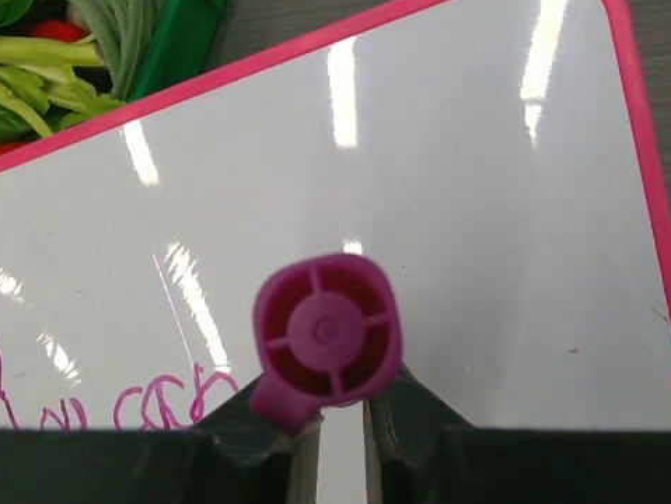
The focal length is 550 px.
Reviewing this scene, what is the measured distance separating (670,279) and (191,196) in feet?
0.531

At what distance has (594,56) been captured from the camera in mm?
160

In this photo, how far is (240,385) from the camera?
0.206 meters

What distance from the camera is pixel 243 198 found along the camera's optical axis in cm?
19.4

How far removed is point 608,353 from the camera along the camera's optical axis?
174 mm

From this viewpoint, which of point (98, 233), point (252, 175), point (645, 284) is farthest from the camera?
point (98, 233)

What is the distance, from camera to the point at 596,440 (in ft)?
0.108

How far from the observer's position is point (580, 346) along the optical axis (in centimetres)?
17.6

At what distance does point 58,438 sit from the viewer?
0.034 meters

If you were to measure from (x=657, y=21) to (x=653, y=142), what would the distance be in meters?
0.235

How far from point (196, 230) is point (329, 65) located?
75 millimetres

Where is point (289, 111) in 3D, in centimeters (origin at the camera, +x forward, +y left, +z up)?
(18.6, 1.5, 4.7)

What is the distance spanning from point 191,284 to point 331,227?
5.9 cm

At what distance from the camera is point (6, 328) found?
24.0cm

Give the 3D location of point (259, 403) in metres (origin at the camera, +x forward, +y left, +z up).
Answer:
(0.087, 0.012, -0.024)

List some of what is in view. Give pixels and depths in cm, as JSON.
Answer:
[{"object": "whiteboard", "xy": [461, 151], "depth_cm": 17.4}, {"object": "purple marker", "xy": [327, 331], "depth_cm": 6.9}]

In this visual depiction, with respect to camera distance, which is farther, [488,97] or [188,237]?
[188,237]

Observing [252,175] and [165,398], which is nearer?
[252,175]
